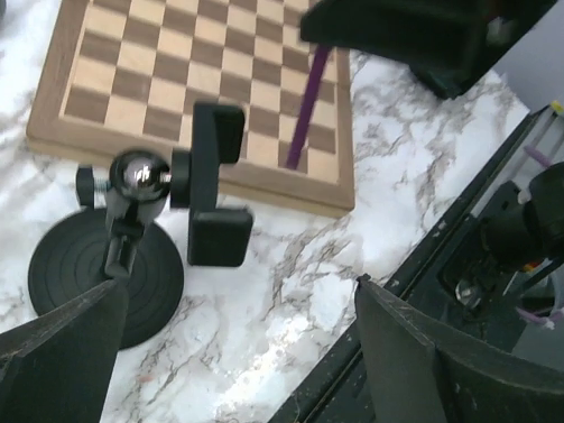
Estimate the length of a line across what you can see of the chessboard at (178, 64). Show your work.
True size ≈ 28.8 cm
Endpoints: (53, 37), (350, 101)
Apparent size = √((350 - 53)² + (101 - 37)²) = 304 px
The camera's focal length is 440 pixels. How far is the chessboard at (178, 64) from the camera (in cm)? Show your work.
Distance from the camera = focal length · true size / apparent size = 440 · 28.8 / 304 = 41.7 cm
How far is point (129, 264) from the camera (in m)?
0.217
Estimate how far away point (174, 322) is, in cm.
34.7
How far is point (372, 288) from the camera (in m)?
0.133
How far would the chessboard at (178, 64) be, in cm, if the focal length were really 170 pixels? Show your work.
Distance from the camera = focal length · true size / apparent size = 170 · 28.8 / 304 = 16.1 cm
